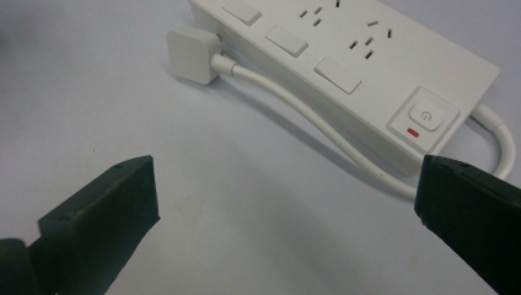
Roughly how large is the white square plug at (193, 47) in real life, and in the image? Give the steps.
Real size ≈ 3.7 cm
Edge pixels: (193, 28), (193, 81)
Apparent size = 81 - 28 = 53 px
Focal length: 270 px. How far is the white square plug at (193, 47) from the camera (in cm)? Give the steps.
Distance = focal length × real size / apparent size = 270 × 3.7 / 53 = 18.8 cm
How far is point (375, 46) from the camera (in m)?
0.18
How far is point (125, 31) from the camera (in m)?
0.24
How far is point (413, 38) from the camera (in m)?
0.18
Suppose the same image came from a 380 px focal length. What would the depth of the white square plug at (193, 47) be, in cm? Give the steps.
Distance = focal length × real size / apparent size = 380 × 3.7 / 53 = 26.5 cm
